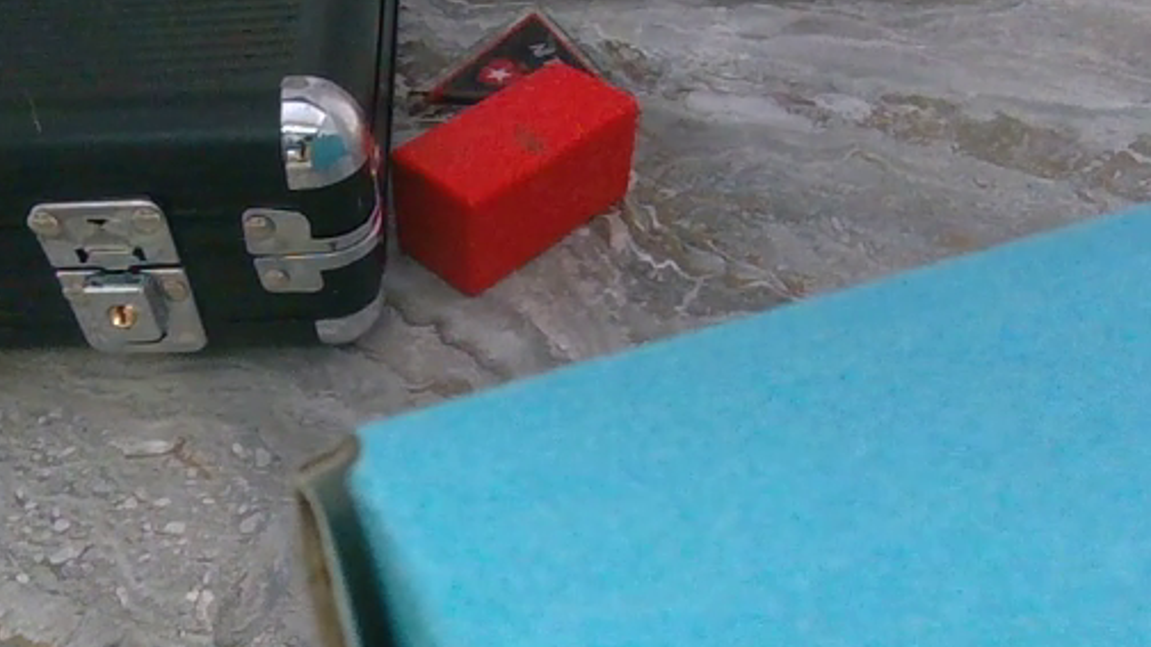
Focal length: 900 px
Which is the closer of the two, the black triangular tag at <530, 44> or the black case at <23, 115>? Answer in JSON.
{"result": "black case"}
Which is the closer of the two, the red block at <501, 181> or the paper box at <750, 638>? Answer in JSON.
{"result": "paper box"}
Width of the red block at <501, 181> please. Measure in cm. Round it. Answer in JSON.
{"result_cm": 4}
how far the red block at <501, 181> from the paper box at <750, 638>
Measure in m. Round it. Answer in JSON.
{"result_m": 0.17}
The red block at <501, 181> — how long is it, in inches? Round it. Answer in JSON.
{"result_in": 3}
